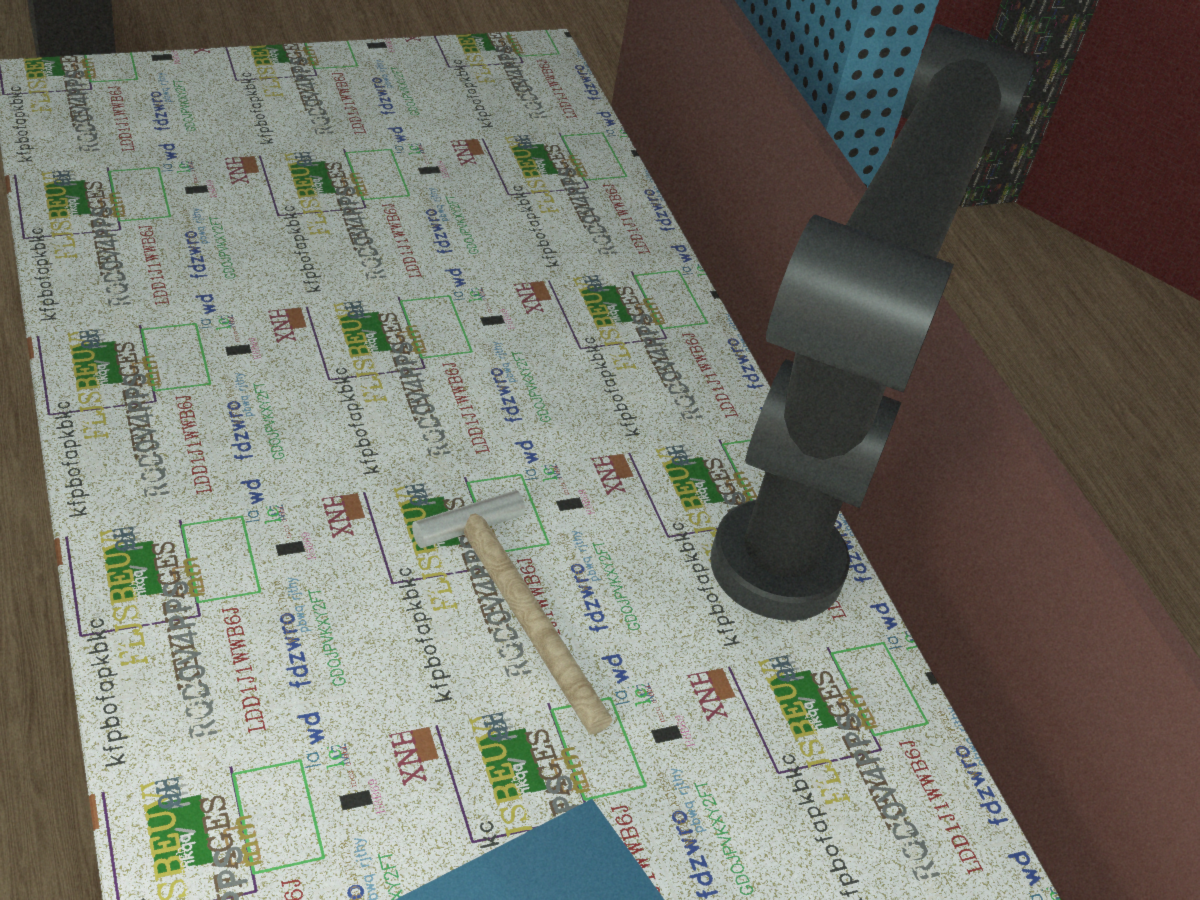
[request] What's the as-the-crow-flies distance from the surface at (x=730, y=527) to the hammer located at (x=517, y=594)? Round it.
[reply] 0.2 metres
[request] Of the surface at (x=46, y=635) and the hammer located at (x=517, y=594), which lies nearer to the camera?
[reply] The hammer located at (x=517, y=594)
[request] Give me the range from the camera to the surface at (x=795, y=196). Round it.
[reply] 1.8 metres
